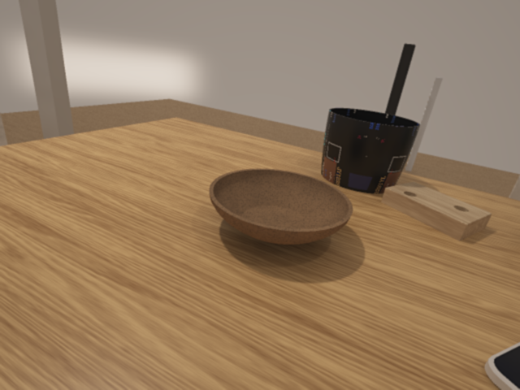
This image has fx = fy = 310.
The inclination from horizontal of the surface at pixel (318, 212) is 37 degrees.
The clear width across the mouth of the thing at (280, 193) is 0.121 meters.
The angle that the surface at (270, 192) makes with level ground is 38 degrees.
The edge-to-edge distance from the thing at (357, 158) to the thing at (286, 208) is 0.089 meters.
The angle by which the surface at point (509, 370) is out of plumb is 90 degrees.
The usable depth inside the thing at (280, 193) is 0.029 meters.
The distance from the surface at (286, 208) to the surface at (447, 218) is 0.168 meters.
